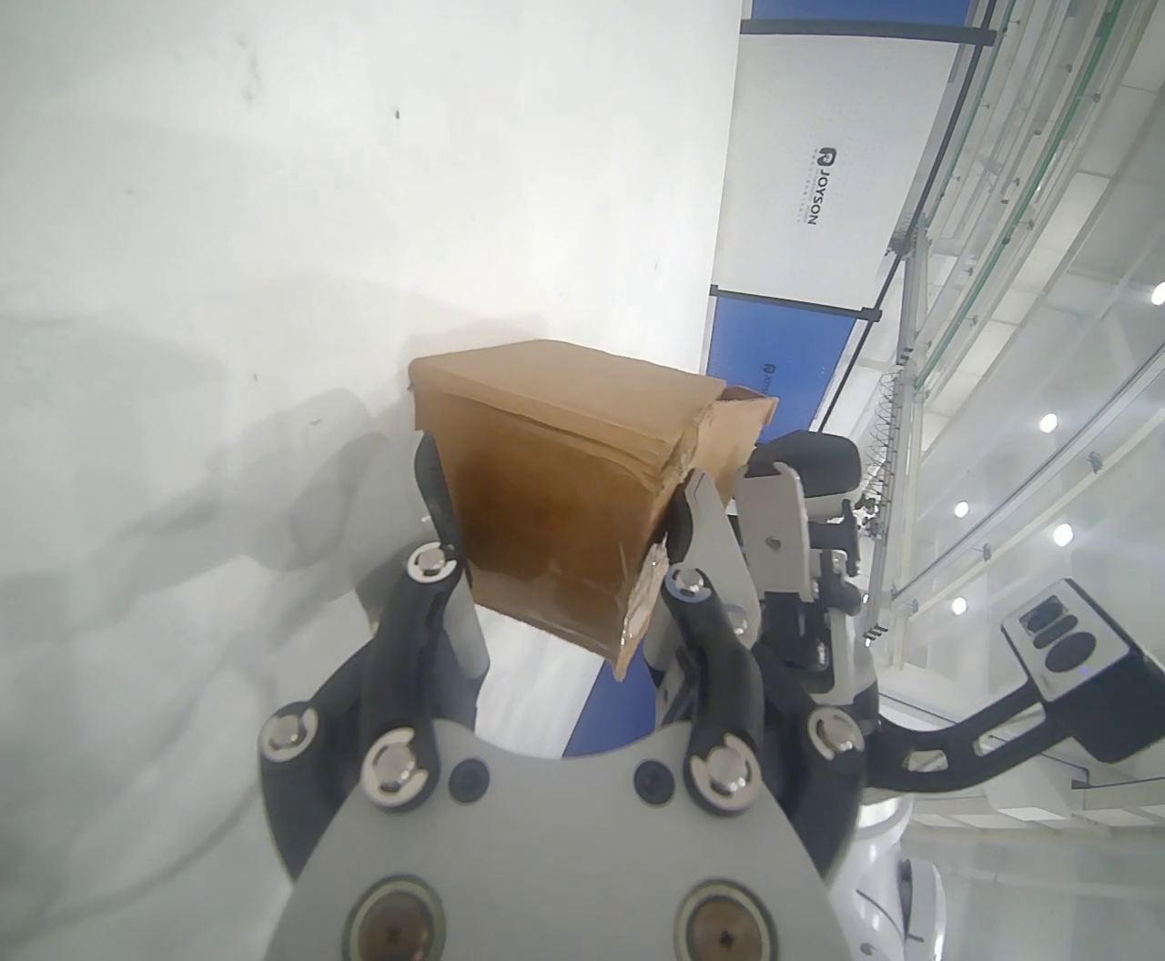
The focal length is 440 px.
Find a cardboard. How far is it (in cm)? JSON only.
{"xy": [568, 449], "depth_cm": 11.0}
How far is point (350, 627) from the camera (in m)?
0.138
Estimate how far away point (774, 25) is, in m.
1.921
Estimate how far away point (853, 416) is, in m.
5.210
